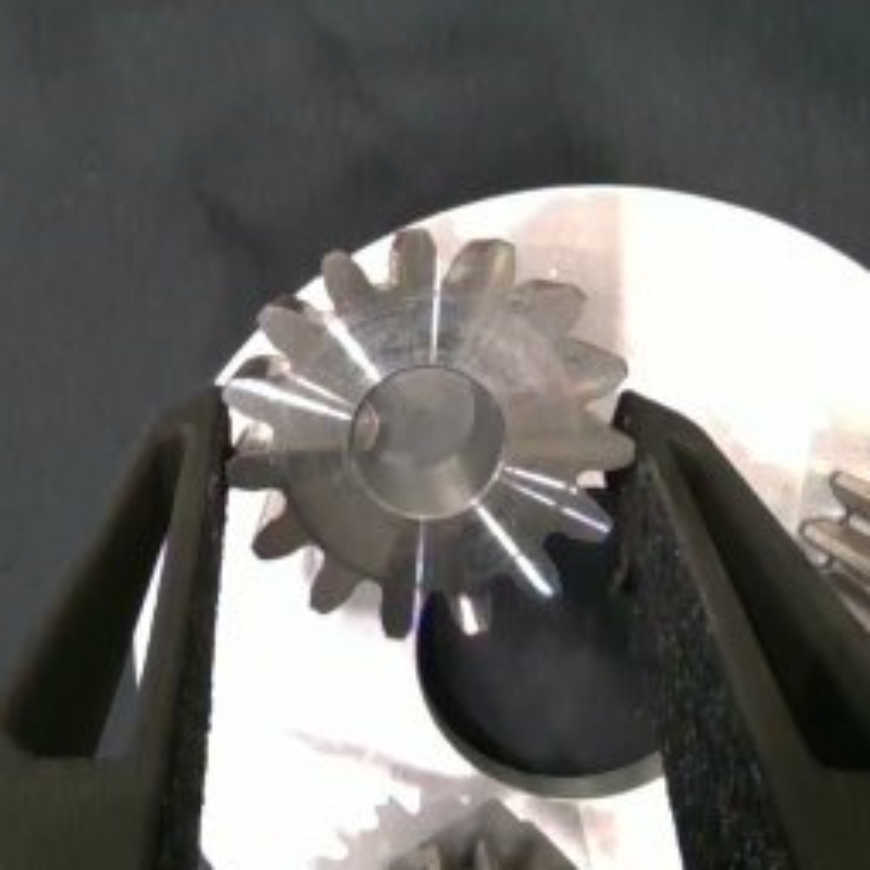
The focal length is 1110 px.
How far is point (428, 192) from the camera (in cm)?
16.4
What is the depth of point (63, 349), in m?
0.169
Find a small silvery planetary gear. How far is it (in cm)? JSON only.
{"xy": [428, 441], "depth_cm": 11.4}
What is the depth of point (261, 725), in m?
0.176
